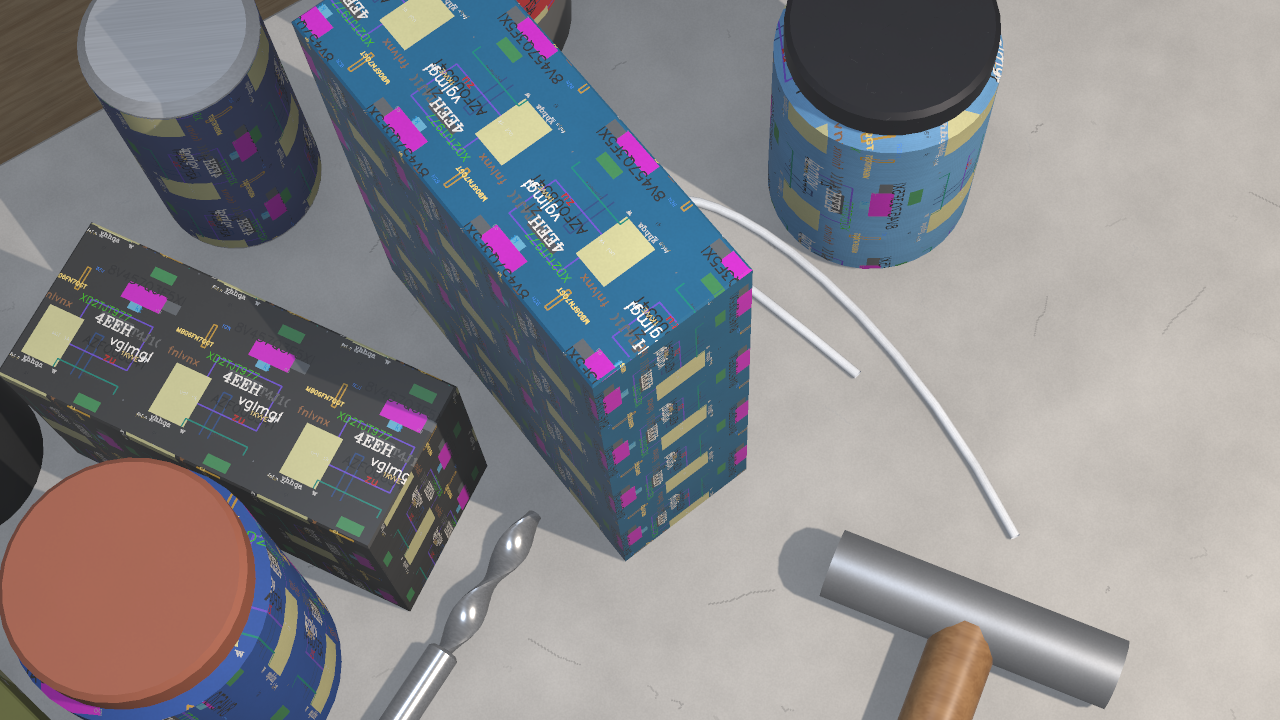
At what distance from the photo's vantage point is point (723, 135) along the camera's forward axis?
2.645 feet

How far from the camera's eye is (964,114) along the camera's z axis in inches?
26.79

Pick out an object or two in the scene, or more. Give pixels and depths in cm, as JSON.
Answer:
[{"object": "can", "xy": [204, 113], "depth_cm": 69.0}, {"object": "box", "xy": [253, 410], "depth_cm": 67.3}]

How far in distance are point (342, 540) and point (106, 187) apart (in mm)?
231

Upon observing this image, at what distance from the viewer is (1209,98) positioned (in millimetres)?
803

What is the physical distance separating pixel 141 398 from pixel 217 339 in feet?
0.11

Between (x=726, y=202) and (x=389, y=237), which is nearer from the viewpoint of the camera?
(x=389, y=237)

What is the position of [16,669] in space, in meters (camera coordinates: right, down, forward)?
(-0.237, 0.117, 0.740)

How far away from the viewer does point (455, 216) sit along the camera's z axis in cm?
58.0

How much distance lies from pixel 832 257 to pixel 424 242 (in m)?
0.19

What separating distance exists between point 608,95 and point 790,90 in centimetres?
14.4

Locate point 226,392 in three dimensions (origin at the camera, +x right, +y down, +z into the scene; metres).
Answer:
(-0.143, 0.011, 0.676)

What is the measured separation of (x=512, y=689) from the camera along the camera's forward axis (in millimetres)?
729

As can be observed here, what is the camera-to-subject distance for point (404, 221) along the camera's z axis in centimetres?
67.2

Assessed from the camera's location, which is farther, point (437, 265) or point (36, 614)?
point (437, 265)

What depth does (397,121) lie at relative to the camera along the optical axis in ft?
1.94

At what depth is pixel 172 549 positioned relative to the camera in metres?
0.60
